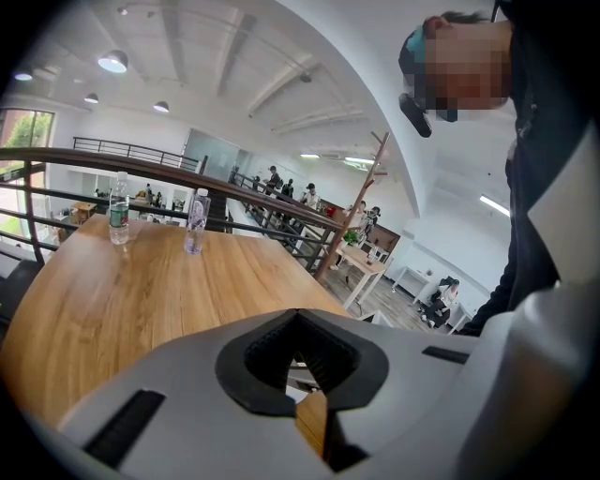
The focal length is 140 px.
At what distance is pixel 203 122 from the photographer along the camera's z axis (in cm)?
353.0

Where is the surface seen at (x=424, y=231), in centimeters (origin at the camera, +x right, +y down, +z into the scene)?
(333.5, -22.8, 297.3)

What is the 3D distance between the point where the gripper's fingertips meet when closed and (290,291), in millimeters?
423

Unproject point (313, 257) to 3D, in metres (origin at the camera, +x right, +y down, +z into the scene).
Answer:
(0.168, 0.182, 1.440)

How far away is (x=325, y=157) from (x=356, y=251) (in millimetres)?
3917

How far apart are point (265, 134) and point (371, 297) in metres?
6.404

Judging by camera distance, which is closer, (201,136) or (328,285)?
(328,285)

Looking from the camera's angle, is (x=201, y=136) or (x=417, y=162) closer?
(x=417, y=162)

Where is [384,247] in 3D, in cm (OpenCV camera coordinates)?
(257.3, 21.5, 376.0)

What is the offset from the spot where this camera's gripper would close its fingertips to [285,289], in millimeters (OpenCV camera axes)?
(-52, 130, 396)

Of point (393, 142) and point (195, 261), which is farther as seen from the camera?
point (393, 142)

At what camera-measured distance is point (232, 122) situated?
12.994ft

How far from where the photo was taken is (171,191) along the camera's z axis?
11.490 ft

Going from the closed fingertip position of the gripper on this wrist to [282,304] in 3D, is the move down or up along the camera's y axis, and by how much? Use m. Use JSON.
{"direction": "down", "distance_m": 0.155}

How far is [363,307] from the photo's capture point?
6.539 feet

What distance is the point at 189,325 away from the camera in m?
0.234

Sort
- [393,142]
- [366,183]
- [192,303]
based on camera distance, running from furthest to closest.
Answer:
[393,142], [366,183], [192,303]

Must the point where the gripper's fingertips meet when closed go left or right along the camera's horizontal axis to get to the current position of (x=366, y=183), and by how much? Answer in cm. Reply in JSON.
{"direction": "right", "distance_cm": 39.0}

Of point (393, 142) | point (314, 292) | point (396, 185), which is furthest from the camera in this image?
point (396, 185)

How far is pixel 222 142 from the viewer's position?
176.69 inches

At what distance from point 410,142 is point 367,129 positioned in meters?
1.842

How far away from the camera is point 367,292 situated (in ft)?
6.059

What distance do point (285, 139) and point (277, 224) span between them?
4376mm

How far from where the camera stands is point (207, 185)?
2.016ft

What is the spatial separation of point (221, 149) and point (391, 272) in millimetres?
7263

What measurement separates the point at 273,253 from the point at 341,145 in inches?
181.68

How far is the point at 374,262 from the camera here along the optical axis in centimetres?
157.0
